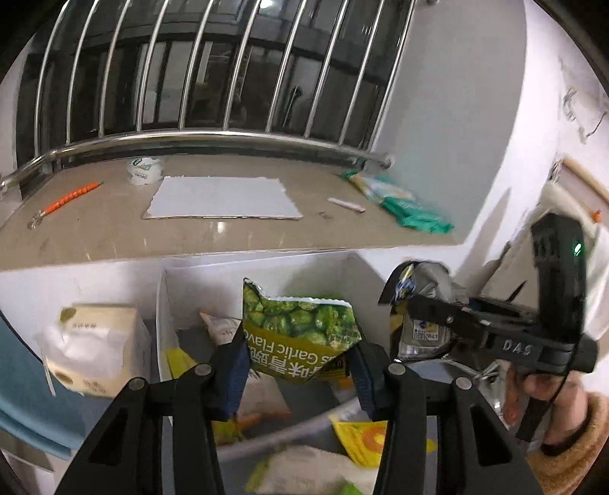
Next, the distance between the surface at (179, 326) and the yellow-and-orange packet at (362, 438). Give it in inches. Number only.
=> 11.4
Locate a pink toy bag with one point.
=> not in view
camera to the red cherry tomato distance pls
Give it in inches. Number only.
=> not visible
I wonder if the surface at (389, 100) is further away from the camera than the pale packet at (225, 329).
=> yep
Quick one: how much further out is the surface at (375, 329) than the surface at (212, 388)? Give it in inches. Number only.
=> 10.4
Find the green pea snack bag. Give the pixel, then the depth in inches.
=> (301, 331), 3.7 inches
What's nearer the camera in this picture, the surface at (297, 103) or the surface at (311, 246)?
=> surface at (311, 246)
